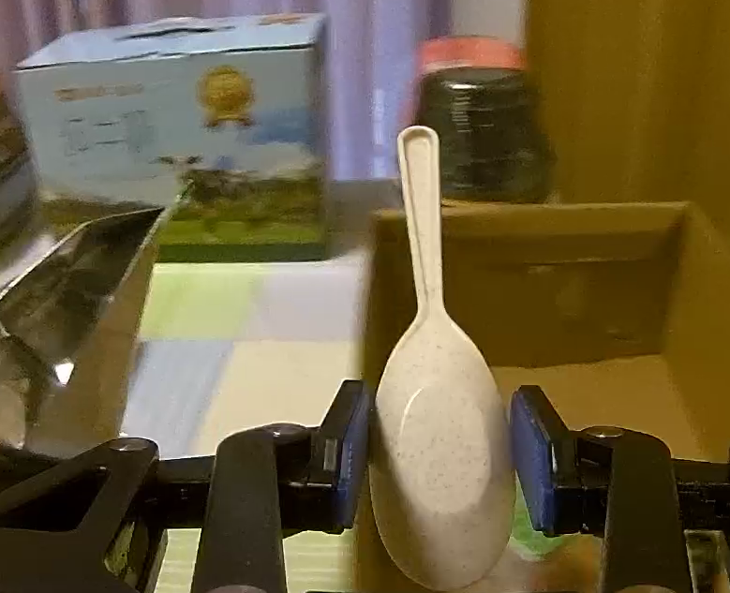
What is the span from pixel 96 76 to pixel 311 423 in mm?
333

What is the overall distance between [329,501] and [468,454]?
4.3 centimetres

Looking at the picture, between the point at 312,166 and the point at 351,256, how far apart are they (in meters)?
0.098

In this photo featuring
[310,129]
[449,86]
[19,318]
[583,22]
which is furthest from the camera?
[583,22]

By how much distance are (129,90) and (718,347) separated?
1.578 ft

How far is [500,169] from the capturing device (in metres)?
0.516

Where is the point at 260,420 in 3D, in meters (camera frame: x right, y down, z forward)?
(-0.071, 0.084, 0.469)

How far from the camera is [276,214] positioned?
603 millimetres

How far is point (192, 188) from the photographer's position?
0.593 m

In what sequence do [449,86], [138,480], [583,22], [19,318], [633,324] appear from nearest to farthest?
[138,480] < [19,318] < [633,324] < [449,86] < [583,22]

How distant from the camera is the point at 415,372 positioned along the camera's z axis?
14.3cm

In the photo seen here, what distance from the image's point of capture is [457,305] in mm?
465

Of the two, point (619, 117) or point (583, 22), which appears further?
point (619, 117)

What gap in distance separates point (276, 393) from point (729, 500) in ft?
1.398

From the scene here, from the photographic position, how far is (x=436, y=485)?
0.433 feet

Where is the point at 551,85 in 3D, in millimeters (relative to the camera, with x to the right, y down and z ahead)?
(193, -219, 693)

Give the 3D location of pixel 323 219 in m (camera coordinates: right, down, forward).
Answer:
(-0.036, -0.066, 0.608)

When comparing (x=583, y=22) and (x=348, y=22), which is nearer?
(x=583, y=22)

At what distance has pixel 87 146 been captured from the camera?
1.880 ft

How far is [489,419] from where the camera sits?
13.8 cm

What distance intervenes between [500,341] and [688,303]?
131mm

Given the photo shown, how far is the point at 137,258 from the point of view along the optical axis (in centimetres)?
17.5

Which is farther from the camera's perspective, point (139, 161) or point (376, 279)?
point (139, 161)
